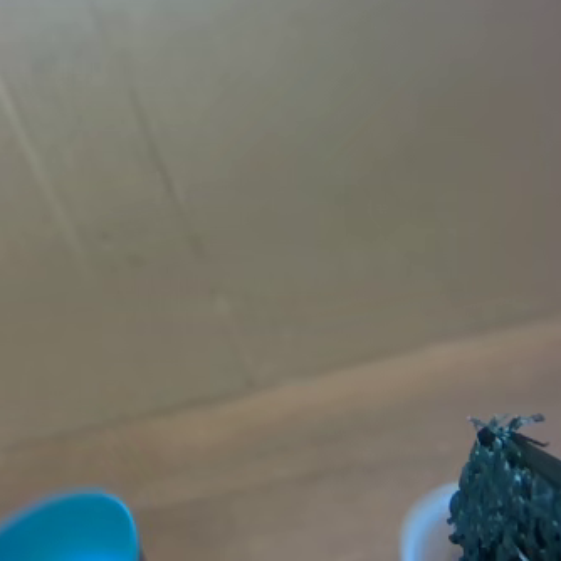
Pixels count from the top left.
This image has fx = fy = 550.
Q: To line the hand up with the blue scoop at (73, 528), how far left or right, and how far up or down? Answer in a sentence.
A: The end effector points straight at the blue scoop at (73, 528) after shifting 10.1 cm to the left and 28.5 cm down.
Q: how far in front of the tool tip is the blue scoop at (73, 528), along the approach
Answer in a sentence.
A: Ignoring sideways offset, the blue scoop at (73, 528) is ahead of the fingertips along the gripper's axis by 21.4 cm.
